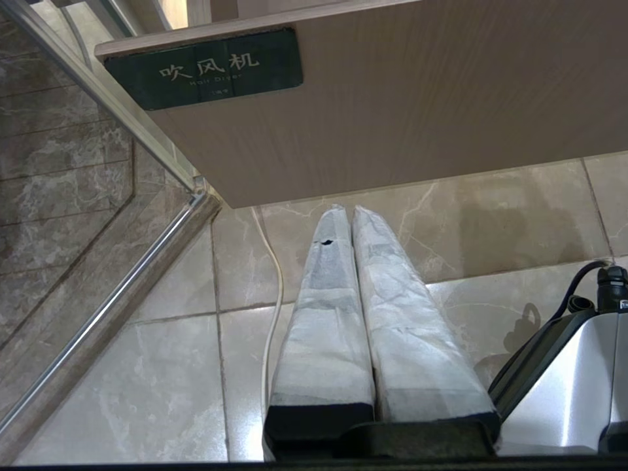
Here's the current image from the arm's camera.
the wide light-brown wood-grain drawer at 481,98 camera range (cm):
31
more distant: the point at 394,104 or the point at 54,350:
point at 54,350
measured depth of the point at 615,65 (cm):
29
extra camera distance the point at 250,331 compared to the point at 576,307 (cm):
17
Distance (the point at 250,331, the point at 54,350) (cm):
27
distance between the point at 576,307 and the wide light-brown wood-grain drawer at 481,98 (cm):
25
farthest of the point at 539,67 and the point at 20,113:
point at 20,113
